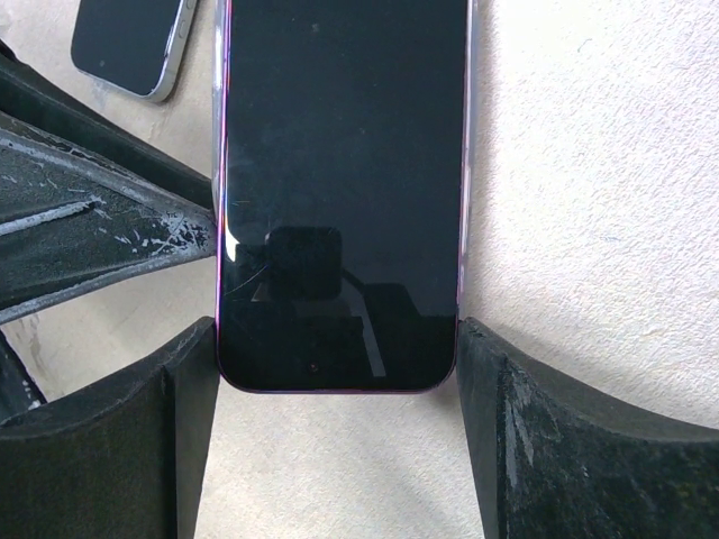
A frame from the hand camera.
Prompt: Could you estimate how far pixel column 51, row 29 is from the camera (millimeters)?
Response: Roughly 262 millimeters.

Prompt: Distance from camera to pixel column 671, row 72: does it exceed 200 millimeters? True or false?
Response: False

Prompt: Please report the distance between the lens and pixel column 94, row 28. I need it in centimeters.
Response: Roughly 22.9 centimeters.

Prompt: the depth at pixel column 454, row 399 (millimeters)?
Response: Somewhere near 163 millimeters.

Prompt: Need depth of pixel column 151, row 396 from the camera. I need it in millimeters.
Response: The depth is 90 millimeters.

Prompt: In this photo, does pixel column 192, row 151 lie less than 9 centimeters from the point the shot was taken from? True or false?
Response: False

